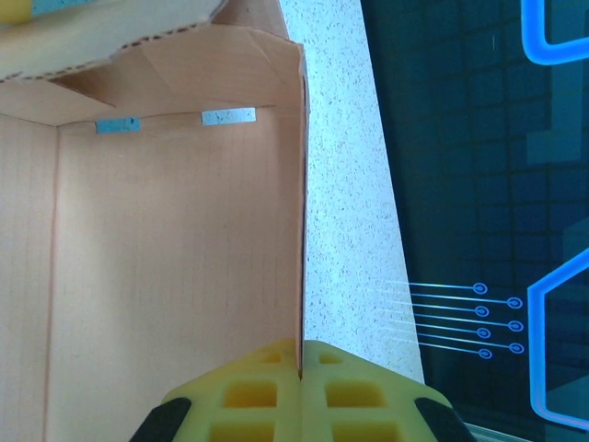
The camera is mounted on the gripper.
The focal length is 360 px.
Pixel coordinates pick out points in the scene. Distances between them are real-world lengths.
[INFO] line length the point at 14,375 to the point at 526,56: 17.7 inches.
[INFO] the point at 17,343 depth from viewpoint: 5.3 inches.
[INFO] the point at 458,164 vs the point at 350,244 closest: The point at 350,244.
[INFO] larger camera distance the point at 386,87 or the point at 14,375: The point at 386,87.
